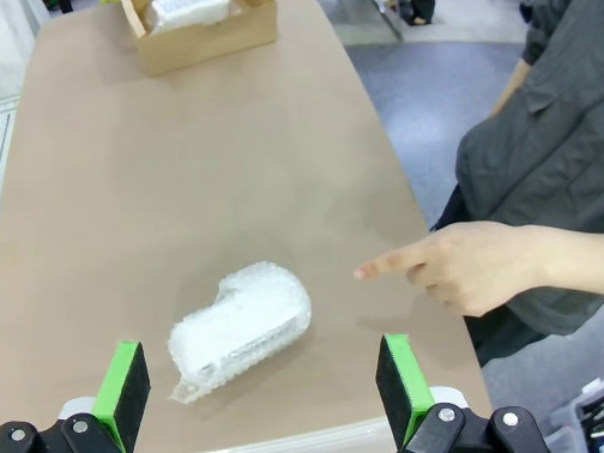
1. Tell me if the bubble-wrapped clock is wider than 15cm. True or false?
False.
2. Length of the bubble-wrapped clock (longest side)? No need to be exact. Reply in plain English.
Approximately 15cm.
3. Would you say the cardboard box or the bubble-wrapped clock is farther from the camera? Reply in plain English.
The cardboard box.
